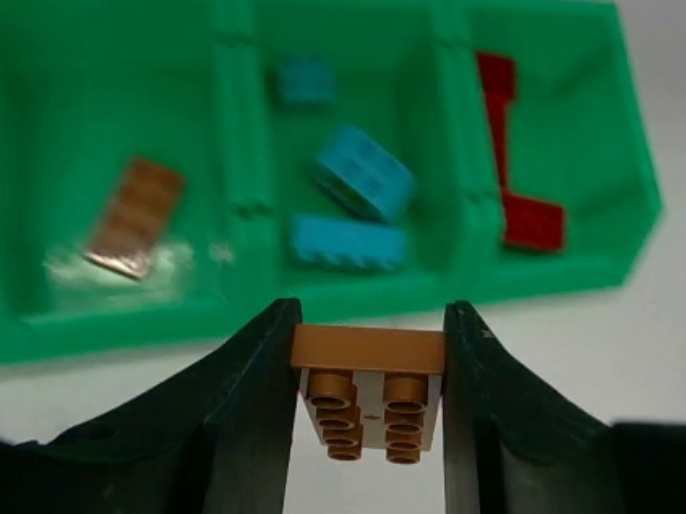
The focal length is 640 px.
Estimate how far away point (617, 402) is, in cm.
42.7
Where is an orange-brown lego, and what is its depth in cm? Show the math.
Position in the image: (140, 209)
Opposite edges: (113, 270), (158, 163)
Size in pixels = √((158 − 113)² + (270 − 163)²) = 116 px
Real size ≈ 6.4 cm
Depth = focal length × real size / size in pixels = 640 × 6.4 / 116 = 35.3 cm
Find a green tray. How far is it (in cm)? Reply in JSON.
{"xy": [25, 83], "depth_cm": 35.1}
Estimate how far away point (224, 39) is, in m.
0.314
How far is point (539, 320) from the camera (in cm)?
42.3
